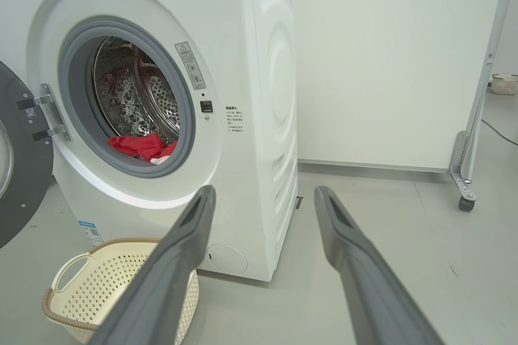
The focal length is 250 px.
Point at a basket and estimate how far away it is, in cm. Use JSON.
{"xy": [76, 305], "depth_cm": 55.5}
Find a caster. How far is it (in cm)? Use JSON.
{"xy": [465, 204], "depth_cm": 83.5}
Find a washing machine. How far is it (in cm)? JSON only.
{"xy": [150, 85], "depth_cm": 81.9}
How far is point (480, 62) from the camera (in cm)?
75.5
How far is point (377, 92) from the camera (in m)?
0.890
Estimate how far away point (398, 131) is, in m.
0.935
